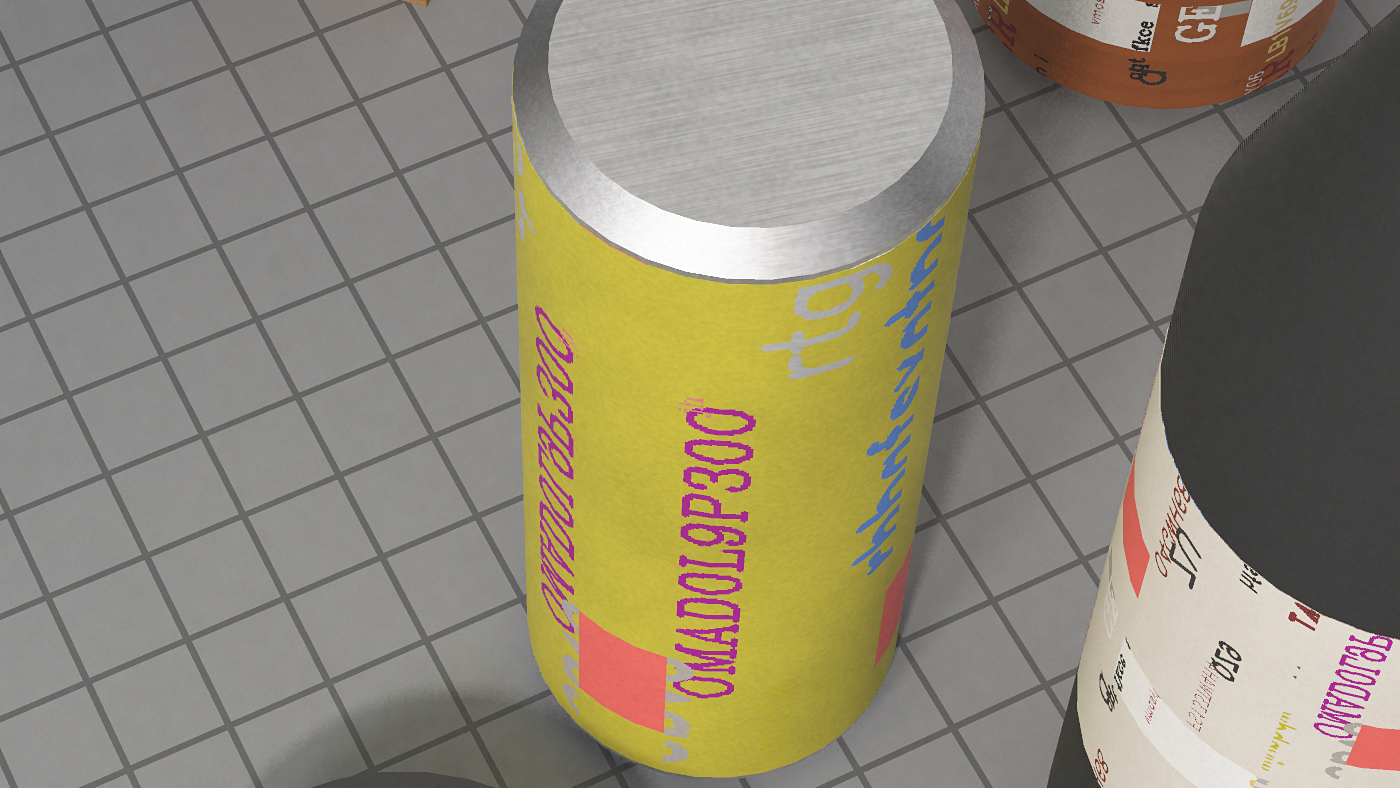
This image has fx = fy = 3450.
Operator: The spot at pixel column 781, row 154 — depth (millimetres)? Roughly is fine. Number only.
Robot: 376
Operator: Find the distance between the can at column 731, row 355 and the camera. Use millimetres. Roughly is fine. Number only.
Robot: 385
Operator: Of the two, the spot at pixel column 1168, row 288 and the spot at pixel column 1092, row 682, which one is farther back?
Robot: spot at pixel column 1168, row 288
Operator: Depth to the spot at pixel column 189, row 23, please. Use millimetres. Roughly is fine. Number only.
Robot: 550
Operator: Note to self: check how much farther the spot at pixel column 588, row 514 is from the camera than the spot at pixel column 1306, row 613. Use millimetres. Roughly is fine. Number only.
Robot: 58
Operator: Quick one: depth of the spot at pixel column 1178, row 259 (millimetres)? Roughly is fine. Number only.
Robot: 532
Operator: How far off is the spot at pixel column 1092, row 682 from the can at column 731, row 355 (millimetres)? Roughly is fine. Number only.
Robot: 79
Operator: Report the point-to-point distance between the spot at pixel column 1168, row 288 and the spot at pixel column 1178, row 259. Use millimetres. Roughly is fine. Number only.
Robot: 6
